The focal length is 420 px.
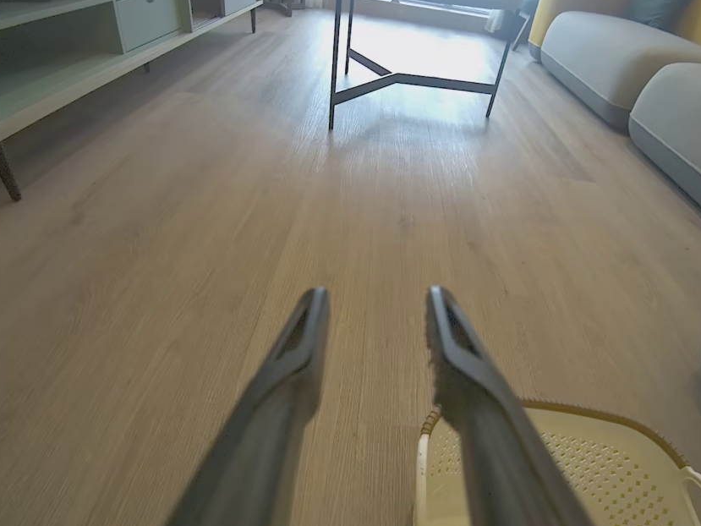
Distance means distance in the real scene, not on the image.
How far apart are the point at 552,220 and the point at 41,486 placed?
111.7cm

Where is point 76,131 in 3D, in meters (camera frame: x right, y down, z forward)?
(-0.792, -0.383, 1.240)

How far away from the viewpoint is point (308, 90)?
1.643 m

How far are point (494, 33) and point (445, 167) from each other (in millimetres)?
2421

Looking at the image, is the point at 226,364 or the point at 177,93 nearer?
the point at 226,364

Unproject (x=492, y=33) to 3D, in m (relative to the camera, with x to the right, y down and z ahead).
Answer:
(1.078, -1.762, 2.991)

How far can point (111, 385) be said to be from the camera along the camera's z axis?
63.6cm

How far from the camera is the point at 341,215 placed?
3.306ft

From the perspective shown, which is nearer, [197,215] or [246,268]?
[246,268]

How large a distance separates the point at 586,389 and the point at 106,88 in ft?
5.632

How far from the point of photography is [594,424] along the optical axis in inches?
17.67

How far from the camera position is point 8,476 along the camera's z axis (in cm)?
53.4

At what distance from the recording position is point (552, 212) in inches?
42.42

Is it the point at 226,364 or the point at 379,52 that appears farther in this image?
the point at 379,52

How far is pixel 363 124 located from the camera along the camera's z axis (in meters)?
1.435

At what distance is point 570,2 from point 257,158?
2.225 meters

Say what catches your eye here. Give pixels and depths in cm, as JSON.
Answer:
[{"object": "low pale cabinet", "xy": [21, 41], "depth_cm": 120.1}]

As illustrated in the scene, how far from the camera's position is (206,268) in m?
0.837
